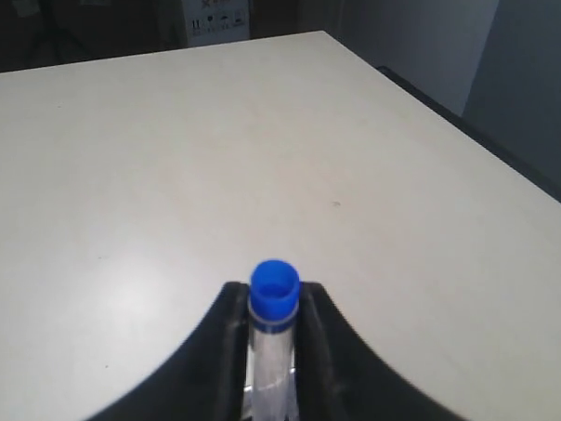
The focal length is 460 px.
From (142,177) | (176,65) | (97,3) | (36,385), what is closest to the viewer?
(36,385)

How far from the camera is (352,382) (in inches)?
2.93

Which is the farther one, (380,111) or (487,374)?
(380,111)

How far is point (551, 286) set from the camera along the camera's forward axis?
358 mm

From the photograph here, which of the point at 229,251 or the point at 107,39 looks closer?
the point at 229,251

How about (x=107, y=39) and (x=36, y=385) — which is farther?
(x=107, y=39)

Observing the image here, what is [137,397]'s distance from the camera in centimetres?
6.9

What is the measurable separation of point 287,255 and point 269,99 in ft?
0.894

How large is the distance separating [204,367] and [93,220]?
1.164ft

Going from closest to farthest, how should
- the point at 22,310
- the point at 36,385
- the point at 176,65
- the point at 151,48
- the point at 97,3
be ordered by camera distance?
the point at 36,385 → the point at 22,310 → the point at 176,65 → the point at 97,3 → the point at 151,48

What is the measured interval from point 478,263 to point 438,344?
91 mm

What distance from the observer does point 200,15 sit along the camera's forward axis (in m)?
1.384

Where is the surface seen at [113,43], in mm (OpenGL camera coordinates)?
(-603, 605, -1640)

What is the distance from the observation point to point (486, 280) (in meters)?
0.360

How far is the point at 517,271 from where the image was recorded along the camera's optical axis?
0.368 m

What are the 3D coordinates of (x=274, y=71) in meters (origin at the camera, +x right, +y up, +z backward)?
(-0.009, 0.199, -0.646)

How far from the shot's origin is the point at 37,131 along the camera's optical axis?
0.506 m

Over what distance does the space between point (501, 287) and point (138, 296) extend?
272mm

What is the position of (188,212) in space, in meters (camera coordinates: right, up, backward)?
(-0.083, -0.002, -0.410)

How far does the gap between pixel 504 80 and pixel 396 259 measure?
0.633 meters

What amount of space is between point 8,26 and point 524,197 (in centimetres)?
159.3

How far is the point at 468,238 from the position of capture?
1.299ft

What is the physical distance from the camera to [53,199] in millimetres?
420
